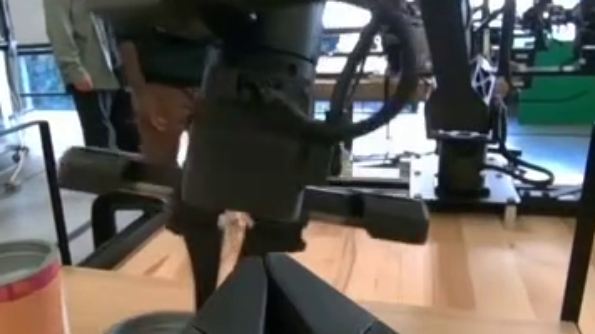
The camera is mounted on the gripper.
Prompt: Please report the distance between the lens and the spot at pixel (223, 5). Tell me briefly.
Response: It's about 21.8 centimeters away.

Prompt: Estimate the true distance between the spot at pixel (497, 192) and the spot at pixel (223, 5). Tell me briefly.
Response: Just about 58.8 centimeters.

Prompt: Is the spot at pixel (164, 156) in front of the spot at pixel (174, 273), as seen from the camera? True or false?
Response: true

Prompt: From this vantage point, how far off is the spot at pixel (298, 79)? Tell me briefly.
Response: It's 25.9 centimeters away.

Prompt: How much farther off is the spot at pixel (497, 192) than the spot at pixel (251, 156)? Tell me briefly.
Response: 49.4 centimeters farther.

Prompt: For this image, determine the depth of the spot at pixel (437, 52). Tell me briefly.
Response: Approximately 60.4 centimeters.

